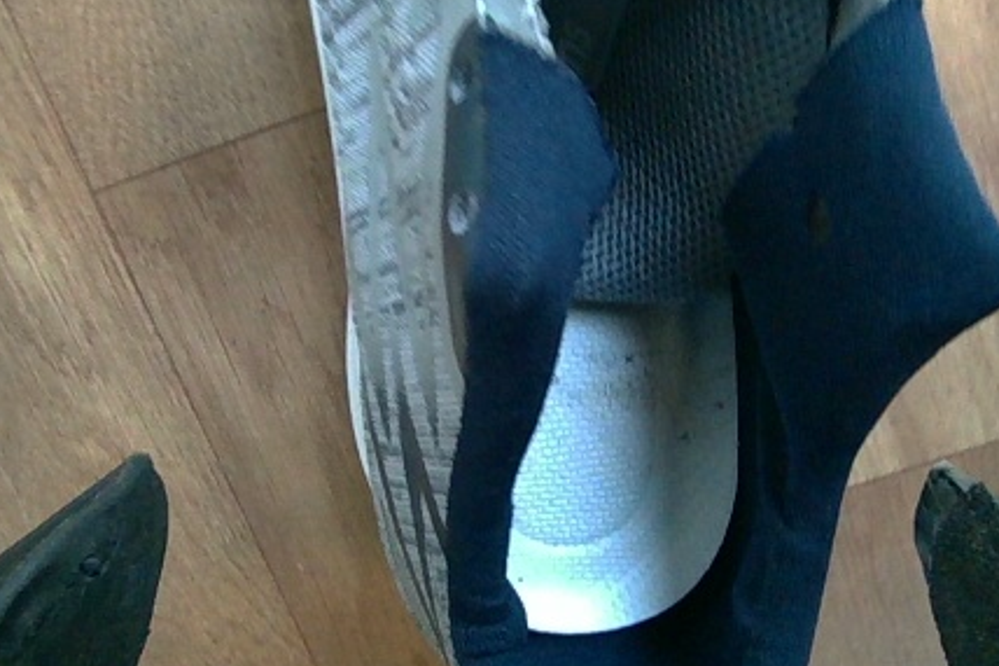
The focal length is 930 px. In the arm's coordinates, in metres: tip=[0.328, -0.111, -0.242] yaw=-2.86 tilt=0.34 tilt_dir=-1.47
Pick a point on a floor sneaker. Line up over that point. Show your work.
Floor sneaker: at (638, 188)
Spot straight below the gripper: (525, 474)
Gap right in the image ≈ 0.025 m
Gap up in the image ≈ 0.028 m
Image right, in the arm's axes = (cos(yaw), sin(yaw)) = (cos(-2.86), sin(-2.86)) = (-0.961, -0.278)
Image up, in the arm's axes = (-sin(yaw), cos(yaw)) = (0.278, -0.961)
Move = gap right × image right + gap up × image up = 0.025 × (-0.961, -0.278) + 0.028 × (0.278, -0.961) = (-0.016, -0.034) m
New position = tip + move = (0.328, -0.111) + (-0.016, -0.034) = (0.312, -0.145) m
Distance to move = √((-0.016)² + (-0.034)²) = 0.038 m
Already lined up (within 0.02 m)? 0.038 ≥ 0.02, so no
